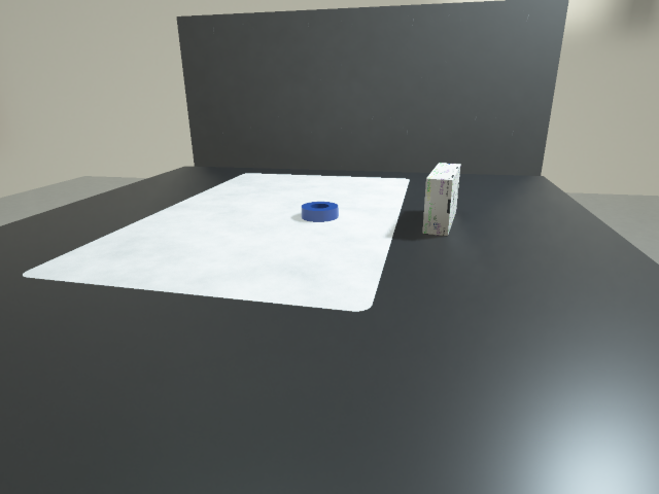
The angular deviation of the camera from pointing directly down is 70°.
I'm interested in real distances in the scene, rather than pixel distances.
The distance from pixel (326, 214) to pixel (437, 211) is 7.0 inches.
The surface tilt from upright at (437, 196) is 0°.
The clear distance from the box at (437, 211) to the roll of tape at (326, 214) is 5.8 inches.
